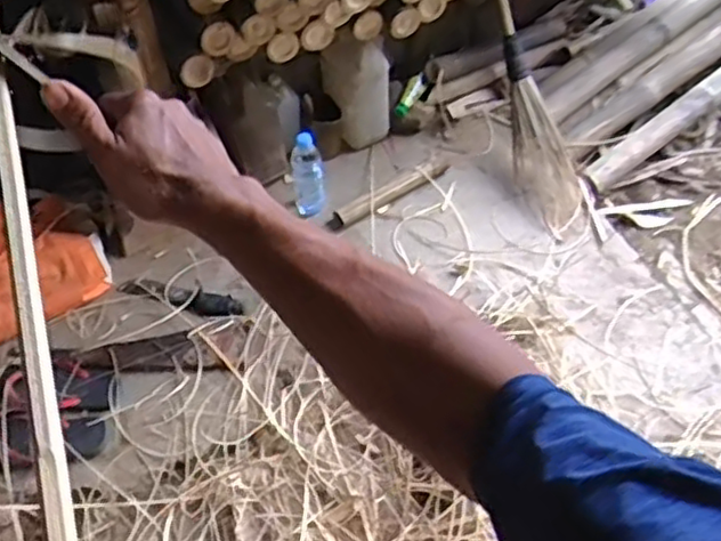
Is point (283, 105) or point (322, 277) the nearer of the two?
point (322, 277)

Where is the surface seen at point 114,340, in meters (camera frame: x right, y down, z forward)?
(-0.497, 0.141, 1.550)

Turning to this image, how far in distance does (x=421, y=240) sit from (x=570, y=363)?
421 millimetres

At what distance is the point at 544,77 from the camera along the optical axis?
1.992 m

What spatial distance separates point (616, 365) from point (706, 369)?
0.587 ft

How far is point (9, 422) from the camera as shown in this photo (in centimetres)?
135.6

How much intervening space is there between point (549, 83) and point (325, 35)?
71.9 cm

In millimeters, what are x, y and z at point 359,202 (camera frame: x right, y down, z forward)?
(-1, -153, 1709)

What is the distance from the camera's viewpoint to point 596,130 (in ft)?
6.215

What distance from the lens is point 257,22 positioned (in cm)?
143.7

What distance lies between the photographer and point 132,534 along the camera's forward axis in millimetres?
1338

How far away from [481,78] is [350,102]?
0.398 metres

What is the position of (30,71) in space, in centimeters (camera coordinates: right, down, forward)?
(-21.0, -12.7, 48.4)

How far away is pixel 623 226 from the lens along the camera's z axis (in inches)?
67.08

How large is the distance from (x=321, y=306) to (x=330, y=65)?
133.7cm

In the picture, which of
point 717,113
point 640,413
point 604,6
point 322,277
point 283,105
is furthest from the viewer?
point 604,6

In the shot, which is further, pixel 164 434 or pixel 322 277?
pixel 164 434

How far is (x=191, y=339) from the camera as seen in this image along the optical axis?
5.017 feet

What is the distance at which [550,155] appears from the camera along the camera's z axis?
1.711 m

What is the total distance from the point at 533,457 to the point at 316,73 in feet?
4.933

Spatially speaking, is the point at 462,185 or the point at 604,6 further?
the point at 604,6

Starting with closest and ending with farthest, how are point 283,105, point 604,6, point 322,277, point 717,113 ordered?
point 322,277 → point 283,105 → point 717,113 → point 604,6

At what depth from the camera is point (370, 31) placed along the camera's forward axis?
1613mm
